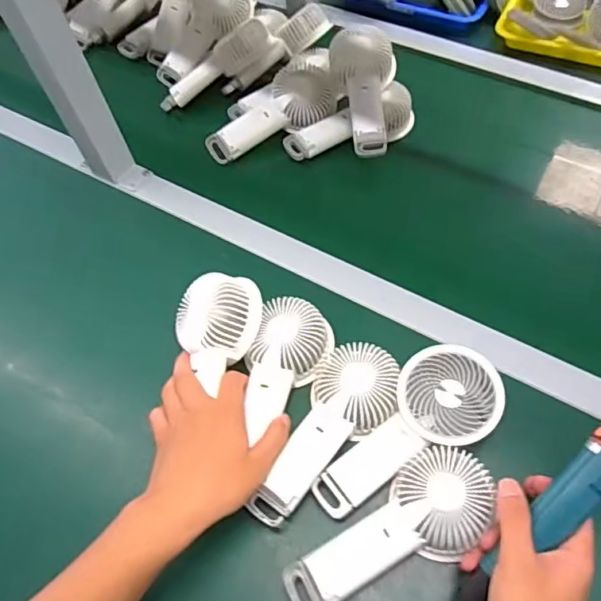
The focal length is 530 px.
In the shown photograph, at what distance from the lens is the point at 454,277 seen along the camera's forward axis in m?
0.698

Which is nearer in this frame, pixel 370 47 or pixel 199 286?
pixel 199 286

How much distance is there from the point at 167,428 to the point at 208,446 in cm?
5.9

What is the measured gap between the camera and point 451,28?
0.805 metres

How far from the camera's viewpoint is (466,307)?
69.0 centimetres

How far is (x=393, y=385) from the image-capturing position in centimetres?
46.1

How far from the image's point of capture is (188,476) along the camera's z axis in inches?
15.15

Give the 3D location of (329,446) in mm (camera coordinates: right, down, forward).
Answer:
(28, 128, 450)

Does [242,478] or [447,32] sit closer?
[242,478]

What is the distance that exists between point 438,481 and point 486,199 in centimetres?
40.6

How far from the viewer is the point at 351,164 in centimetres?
70.4

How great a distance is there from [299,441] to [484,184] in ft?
1.404

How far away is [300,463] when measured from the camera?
441mm

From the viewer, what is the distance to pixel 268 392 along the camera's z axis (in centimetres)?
48.1

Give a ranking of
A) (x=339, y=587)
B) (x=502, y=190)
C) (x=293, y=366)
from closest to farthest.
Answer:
(x=339, y=587) < (x=293, y=366) < (x=502, y=190)

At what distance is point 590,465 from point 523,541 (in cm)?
7.2

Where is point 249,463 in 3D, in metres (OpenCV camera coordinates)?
(-0.038, 0.130, 0.417)

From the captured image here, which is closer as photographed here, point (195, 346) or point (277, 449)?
point (277, 449)

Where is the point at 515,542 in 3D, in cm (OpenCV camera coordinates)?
(15.1, 16.9, 34.6)

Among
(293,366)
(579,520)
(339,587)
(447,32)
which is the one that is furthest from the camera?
(447,32)

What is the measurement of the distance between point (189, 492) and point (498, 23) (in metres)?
0.778

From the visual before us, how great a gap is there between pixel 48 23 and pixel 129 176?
0.607 ft

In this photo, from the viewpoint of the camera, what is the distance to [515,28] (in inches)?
30.08
